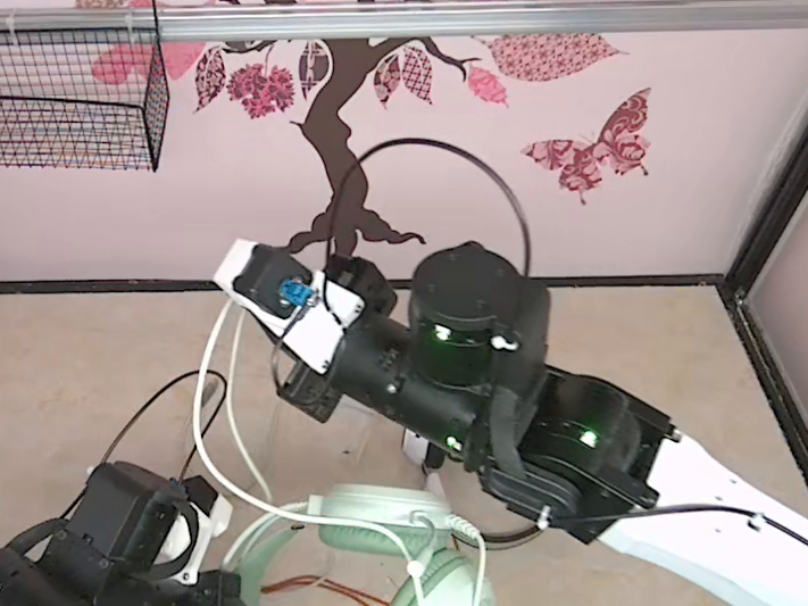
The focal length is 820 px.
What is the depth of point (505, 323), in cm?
40.4
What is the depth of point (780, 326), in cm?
121.4
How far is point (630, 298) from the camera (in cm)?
119.5
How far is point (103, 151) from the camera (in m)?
0.885
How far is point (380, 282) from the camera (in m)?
0.533
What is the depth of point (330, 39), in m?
0.990
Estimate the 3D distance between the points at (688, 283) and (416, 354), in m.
0.972
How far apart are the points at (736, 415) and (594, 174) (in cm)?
37.8
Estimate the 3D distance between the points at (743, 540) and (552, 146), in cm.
79.7
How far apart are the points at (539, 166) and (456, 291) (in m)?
0.792
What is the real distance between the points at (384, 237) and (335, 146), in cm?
17.7
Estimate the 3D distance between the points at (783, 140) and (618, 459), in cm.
89.1
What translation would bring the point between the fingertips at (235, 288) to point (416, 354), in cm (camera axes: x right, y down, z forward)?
11.1, 4.8, -13.4
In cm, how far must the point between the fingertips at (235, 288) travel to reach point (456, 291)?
20.5
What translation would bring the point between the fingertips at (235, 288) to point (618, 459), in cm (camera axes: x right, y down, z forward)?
21.8, 10.4, -14.1
